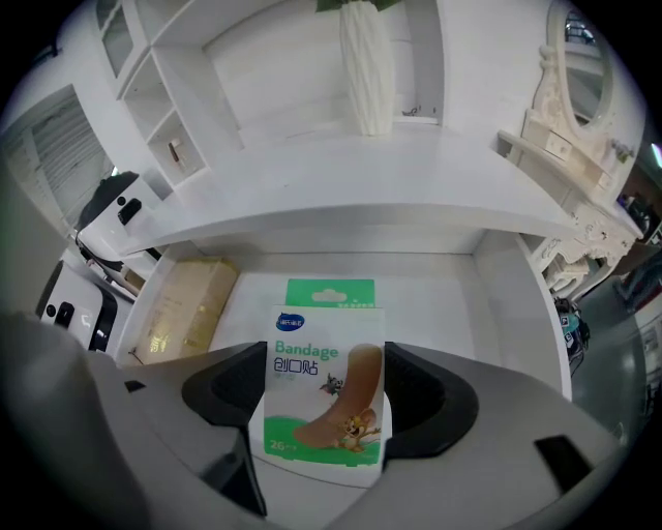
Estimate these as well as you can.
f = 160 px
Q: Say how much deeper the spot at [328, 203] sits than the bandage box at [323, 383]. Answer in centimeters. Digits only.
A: 2.9
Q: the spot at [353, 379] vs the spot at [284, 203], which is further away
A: spot at [284, 203]
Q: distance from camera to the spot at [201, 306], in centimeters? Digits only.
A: 17.9
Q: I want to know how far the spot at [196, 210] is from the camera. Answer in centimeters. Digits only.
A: 16.5
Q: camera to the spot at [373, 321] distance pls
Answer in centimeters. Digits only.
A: 8.2
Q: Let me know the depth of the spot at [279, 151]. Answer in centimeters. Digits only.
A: 24.6
